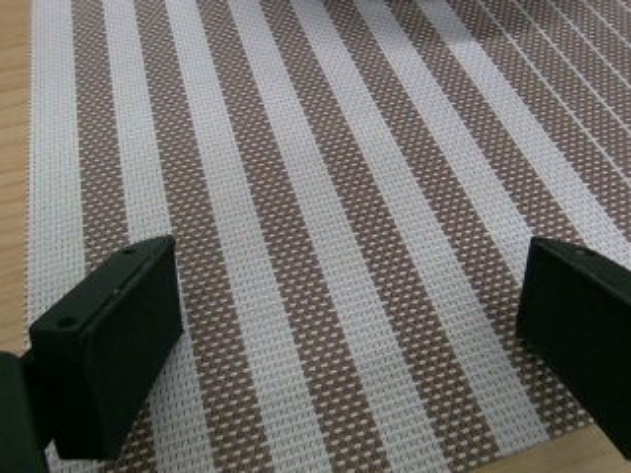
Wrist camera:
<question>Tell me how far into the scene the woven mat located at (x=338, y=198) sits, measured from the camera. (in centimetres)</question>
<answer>11.7 centimetres</answer>
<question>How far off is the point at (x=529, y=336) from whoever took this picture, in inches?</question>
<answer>3.7 inches</answer>
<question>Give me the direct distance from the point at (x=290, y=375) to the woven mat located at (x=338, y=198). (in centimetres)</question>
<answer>4.8 centimetres</answer>
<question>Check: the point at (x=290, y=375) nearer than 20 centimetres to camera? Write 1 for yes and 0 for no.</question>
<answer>1</answer>
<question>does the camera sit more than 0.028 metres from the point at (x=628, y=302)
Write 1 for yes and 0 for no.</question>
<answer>1</answer>
